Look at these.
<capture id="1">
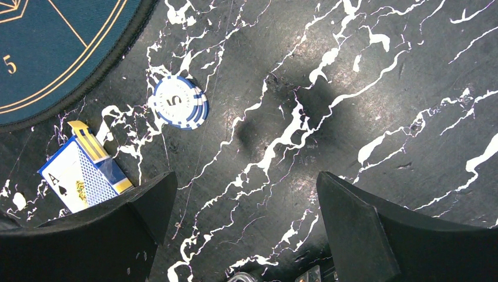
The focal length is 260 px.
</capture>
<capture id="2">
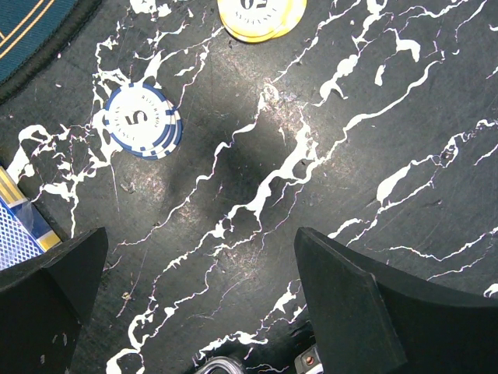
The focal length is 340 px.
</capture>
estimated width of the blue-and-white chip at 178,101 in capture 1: 4.9cm
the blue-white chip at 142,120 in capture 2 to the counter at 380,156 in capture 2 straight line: 14.4cm
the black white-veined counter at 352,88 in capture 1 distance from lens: 18.5cm
